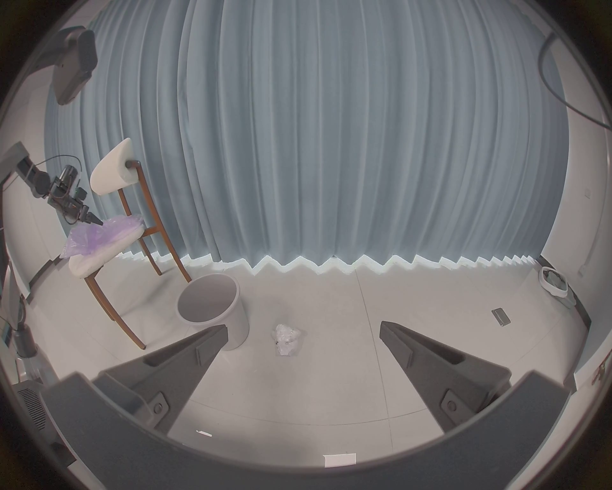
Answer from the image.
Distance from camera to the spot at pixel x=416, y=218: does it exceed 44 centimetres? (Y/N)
Y.

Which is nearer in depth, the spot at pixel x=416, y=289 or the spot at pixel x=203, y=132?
The spot at pixel x=203, y=132.

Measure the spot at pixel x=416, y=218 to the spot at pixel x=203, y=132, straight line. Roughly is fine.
112 centimetres.

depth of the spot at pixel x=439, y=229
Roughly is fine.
77 centimetres.

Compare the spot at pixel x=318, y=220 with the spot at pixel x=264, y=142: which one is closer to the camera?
The spot at pixel x=264, y=142.

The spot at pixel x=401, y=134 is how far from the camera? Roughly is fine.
54 centimetres.

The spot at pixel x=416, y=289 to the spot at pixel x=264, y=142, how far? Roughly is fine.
99 centimetres.

